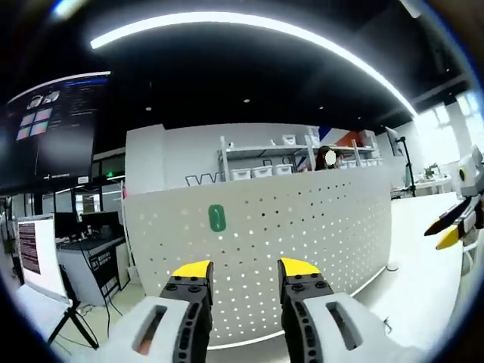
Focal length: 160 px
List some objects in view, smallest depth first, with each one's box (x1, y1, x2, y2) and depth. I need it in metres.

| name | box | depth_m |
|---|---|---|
| green oval object | [208, 205, 226, 232] | 0.254 |
| white perforated board | [126, 166, 391, 346] | 0.304 |
| white storage bin | [231, 169, 251, 181] | 2.250 |
| white storage bin | [252, 166, 273, 178] | 2.363 |
| white storage bin | [275, 164, 292, 175] | 2.490 |
| white storage bin | [282, 135, 296, 146] | 2.687 |
| white storage bin | [310, 135, 321, 147] | 2.723 |

